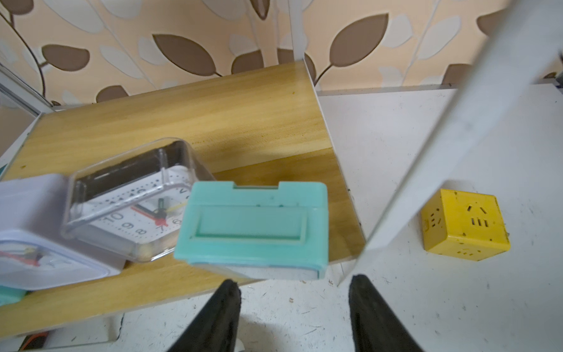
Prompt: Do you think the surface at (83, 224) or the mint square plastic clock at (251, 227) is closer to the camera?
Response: Should be the mint square plastic clock at (251, 227).

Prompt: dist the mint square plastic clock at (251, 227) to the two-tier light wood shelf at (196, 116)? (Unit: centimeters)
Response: The distance is about 16.1 cm.

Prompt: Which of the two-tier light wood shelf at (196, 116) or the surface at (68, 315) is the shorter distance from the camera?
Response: The surface at (68, 315) is nearer the lens.

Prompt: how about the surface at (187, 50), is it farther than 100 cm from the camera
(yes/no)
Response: no

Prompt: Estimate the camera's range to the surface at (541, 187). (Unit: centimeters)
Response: 28.7 cm, roughly.

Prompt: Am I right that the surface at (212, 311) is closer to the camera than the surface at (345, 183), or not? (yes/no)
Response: yes

